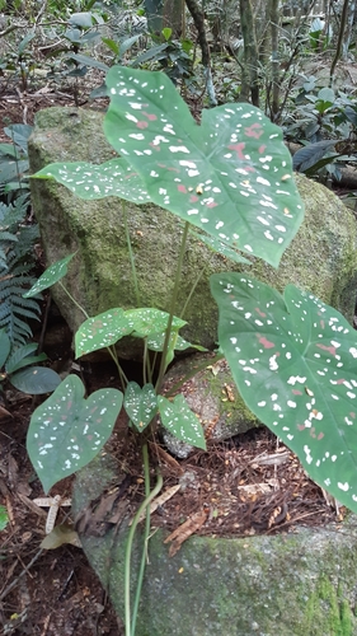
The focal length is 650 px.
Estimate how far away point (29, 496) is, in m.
1.142
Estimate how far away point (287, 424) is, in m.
0.729
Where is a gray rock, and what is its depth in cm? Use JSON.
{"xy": [208, 400], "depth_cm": 112.4}
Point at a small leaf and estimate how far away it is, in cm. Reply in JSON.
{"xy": [70, 429], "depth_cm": 84.4}
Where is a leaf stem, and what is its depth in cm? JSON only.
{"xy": [172, 311], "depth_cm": 89.2}
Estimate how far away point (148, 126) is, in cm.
72.7
